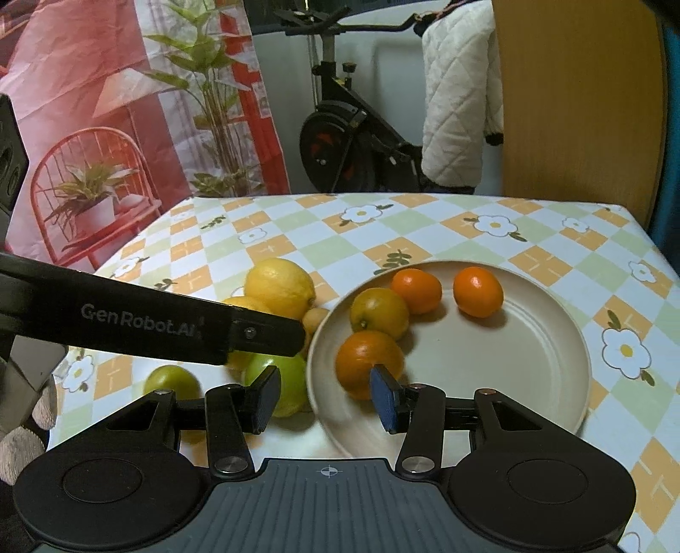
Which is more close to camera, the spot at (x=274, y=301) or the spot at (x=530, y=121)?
the spot at (x=274, y=301)
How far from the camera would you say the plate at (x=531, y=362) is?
about 18.9 cm
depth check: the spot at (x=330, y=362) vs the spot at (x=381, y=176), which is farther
the spot at (x=381, y=176)
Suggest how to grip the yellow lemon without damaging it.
Close gently around its middle.
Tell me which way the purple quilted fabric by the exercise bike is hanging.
It's white, not purple, and hangs downward.
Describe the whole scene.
A black gripper reaches over a table covered with a checked, flower-print cloth, where a round plate holds several orange and yellowish fruits. More fruits, including yellow and green ones, sit to the left of the plate. Behind the table are an exercise bike with a white quilted item hung on it, a wooden panel and a printed backdrop showing a red chair and plants.
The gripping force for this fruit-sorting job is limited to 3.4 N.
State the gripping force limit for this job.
The gripping force limit is 3.4 N.
